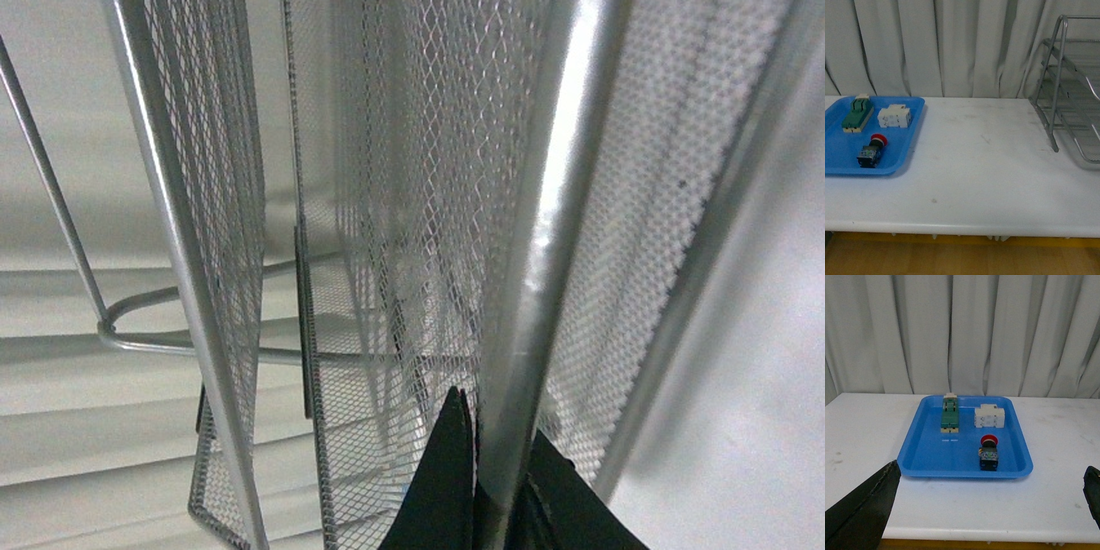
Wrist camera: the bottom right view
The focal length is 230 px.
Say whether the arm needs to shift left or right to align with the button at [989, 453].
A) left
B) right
B
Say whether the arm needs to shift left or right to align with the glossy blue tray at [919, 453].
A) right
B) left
B
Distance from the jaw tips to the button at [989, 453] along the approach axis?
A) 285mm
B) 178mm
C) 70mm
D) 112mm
A
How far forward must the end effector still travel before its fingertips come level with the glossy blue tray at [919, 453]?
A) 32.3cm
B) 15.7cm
A
